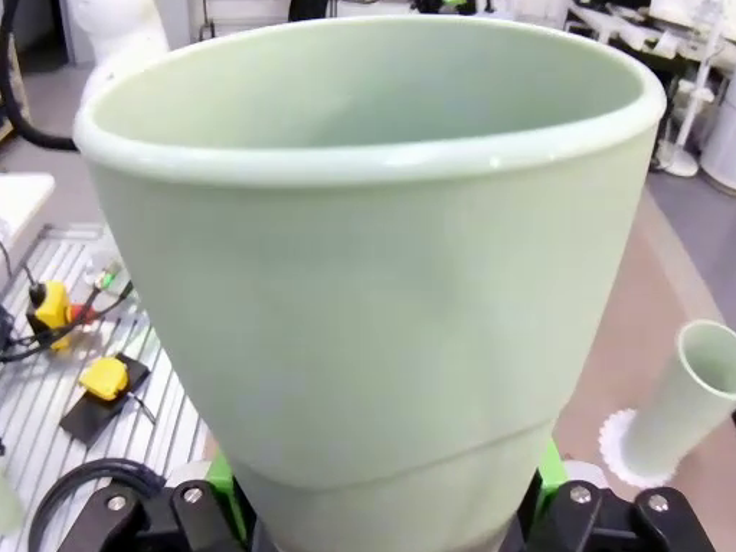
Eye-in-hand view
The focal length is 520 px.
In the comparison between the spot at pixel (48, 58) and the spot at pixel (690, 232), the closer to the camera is the spot at pixel (690, 232).
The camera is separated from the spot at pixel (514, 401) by 0.069 meters.
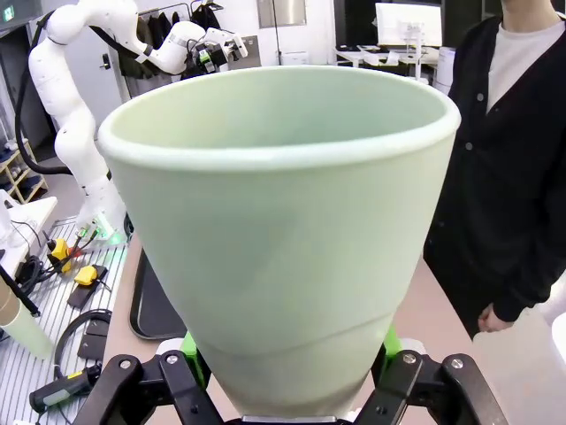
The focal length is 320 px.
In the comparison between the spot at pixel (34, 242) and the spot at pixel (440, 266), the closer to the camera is the spot at pixel (440, 266).
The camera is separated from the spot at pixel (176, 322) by 0.506 meters.
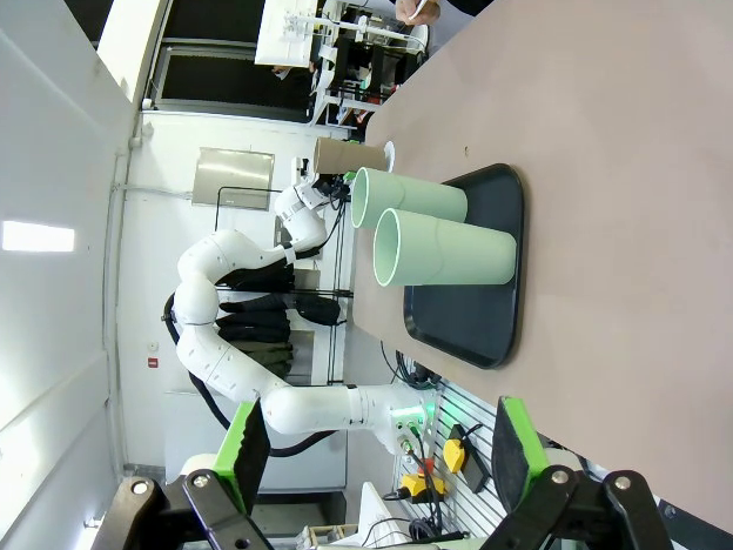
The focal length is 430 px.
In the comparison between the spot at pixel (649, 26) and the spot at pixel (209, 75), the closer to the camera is the spot at pixel (649, 26).
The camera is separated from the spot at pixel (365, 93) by 3.067 meters.
